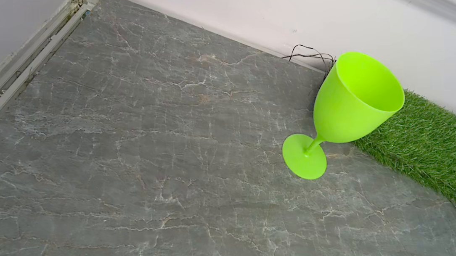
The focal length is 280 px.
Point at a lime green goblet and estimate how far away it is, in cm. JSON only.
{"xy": [355, 99], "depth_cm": 28.9}
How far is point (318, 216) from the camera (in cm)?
39.1
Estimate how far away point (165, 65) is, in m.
0.457
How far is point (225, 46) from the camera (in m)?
0.527
